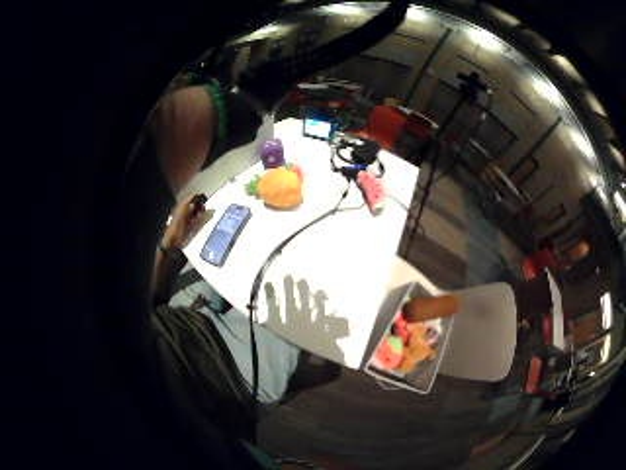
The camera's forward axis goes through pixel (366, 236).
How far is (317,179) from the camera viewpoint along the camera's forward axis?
455mm

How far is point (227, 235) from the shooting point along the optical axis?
264 millimetres

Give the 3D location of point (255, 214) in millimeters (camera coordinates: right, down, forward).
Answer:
(-280, -57, 336)

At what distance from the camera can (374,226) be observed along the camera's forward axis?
0.422 m

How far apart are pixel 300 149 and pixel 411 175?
46.0 centimetres

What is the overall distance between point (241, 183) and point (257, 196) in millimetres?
102

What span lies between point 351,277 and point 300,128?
71.8cm

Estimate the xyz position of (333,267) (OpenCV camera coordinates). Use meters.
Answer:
(-0.072, 0.065, 0.334)

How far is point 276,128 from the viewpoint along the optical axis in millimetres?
562

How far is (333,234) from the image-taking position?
377mm

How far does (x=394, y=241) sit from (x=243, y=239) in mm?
373

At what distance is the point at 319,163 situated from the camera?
1.628ft

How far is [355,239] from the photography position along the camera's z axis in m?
0.385

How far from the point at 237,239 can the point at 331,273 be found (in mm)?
238

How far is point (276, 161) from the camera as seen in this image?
0.406 meters

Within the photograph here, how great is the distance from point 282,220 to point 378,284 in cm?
27.2

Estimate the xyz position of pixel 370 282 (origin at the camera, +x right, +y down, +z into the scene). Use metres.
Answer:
(0.008, 0.100, 0.340)

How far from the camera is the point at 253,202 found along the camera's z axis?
13.76 inches
